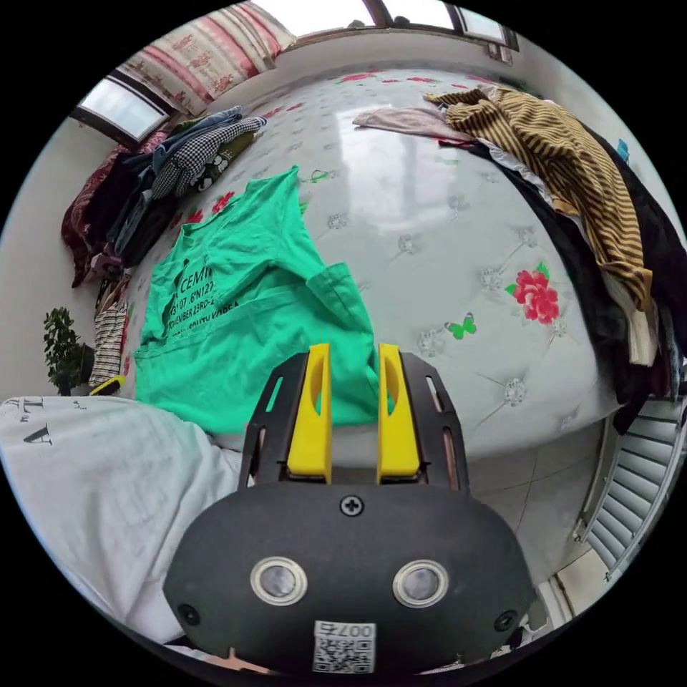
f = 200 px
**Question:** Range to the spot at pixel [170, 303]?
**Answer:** Around 14.7 inches.

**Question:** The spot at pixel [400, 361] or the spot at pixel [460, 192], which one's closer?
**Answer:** The spot at pixel [400, 361].

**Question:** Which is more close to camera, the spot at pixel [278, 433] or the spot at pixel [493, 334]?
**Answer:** The spot at pixel [278, 433].

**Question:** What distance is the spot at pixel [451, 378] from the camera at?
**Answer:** Around 8.0 inches.

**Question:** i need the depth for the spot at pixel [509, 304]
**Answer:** Around 7.7 inches.

